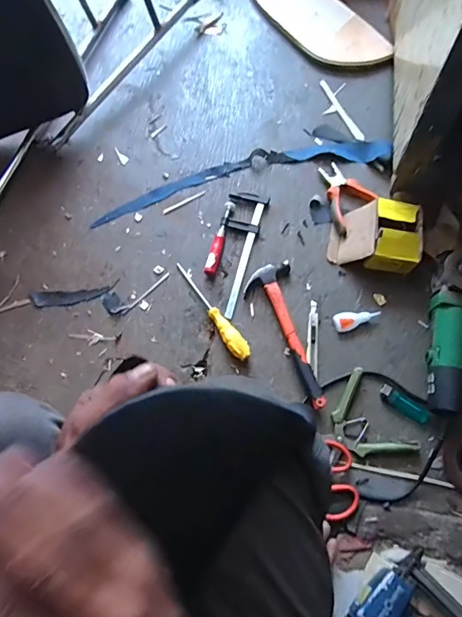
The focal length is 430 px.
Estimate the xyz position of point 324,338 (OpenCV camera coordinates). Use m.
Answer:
(0.163, 0.052, 0.755)

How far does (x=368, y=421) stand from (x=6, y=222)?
0.78m

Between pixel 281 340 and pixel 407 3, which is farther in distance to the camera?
pixel 407 3

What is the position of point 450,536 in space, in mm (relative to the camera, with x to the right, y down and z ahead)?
(324, 337, 646)

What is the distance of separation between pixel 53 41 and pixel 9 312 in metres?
0.53

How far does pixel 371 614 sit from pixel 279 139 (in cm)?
82.5

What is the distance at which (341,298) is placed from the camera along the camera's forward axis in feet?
2.54

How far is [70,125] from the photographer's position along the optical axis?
88.5 centimetres

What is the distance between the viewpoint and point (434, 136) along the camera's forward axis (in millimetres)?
692

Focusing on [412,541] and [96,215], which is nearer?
[412,541]

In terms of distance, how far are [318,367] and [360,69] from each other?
682mm

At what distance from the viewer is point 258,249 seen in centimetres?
81.1

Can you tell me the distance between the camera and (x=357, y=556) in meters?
0.64

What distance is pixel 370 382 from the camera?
0.73 metres

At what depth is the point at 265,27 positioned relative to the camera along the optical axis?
1.01 meters

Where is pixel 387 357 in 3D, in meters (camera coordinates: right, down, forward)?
(0.268, 0.084, 0.741)

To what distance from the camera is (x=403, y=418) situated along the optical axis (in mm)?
717

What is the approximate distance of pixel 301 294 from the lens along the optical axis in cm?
78.1

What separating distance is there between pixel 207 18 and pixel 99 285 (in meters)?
0.72

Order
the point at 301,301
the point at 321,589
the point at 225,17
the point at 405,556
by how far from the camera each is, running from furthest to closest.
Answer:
the point at 225,17 > the point at 301,301 > the point at 405,556 > the point at 321,589

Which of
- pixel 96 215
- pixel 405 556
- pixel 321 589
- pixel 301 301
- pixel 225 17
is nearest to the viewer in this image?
pixel 321 589

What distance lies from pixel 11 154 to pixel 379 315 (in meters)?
0.80
